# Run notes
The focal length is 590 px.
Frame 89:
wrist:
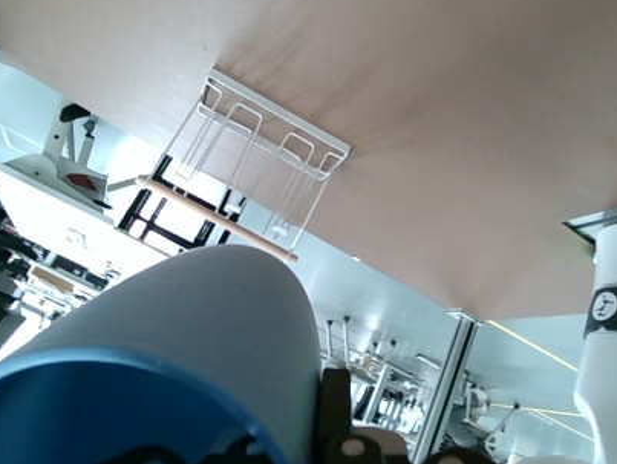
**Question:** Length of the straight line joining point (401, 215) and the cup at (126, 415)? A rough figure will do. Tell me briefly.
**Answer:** Close to 864 mm.

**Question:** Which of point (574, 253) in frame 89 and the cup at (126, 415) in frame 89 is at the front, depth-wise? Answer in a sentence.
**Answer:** The cup at (126, 415) in frame 89 is closer.

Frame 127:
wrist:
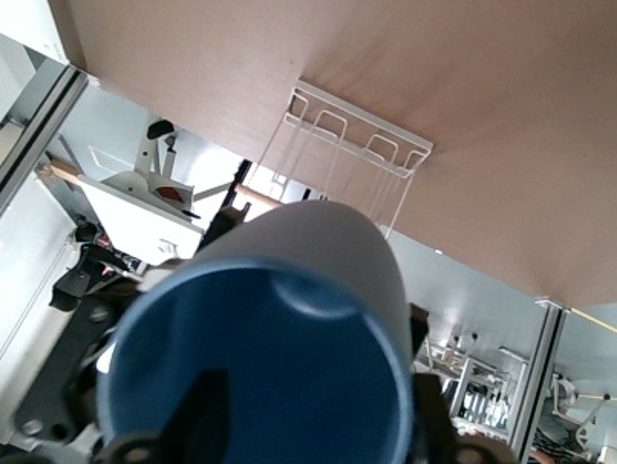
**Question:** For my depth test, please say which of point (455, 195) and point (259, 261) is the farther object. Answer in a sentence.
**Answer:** I'd go with point (455, 195).

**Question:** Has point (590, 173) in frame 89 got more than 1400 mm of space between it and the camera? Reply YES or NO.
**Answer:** NO

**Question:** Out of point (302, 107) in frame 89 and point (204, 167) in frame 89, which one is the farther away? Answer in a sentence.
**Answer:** Point (204, 167) in frame 89 is the farther one.

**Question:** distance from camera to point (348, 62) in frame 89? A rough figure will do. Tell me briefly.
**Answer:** Maybe 685 mm.

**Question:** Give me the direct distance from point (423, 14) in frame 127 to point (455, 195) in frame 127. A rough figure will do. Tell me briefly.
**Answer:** Approximately 458 mm.

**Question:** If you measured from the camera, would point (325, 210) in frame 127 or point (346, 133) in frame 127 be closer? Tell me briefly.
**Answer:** Point (325, 210) in frame 127, I think.

